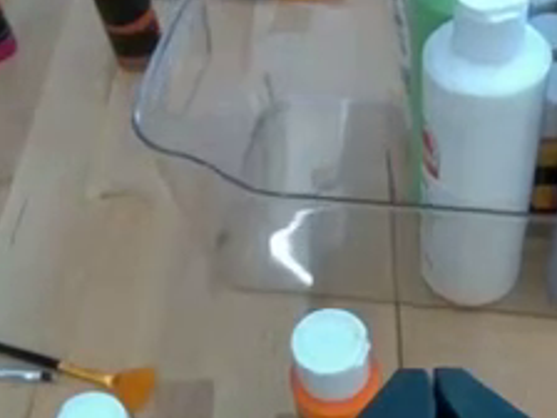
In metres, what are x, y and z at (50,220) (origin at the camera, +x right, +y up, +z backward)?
(-0.127, -0.007, -0.472)

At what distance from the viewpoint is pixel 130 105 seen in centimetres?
53.0

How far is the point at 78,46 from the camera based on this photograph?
57.8 cm

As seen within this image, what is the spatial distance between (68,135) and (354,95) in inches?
7.03

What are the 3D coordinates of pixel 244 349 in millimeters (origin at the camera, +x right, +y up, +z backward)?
(-16, -70, -396)

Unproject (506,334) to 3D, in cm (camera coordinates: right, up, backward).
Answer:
(11.1, -6.1, -37.8)

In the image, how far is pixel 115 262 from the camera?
44.5 centimetres

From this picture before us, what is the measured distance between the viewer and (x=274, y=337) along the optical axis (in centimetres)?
39.9

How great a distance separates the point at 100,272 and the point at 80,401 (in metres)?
0.173

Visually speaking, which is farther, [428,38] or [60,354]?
[60,354]

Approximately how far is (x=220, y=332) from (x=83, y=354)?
69 mm

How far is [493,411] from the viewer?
0.279ft

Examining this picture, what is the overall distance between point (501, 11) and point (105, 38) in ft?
1.197

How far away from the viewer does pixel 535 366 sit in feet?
1.196

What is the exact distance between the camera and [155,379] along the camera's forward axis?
1.288ft

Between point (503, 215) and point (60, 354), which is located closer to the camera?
point (503, 215)

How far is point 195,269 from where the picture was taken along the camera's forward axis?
1.423 ft

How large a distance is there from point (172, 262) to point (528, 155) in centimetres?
20.9

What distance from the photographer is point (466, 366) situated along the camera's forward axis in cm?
37.0

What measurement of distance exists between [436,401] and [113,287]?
359 millimetres
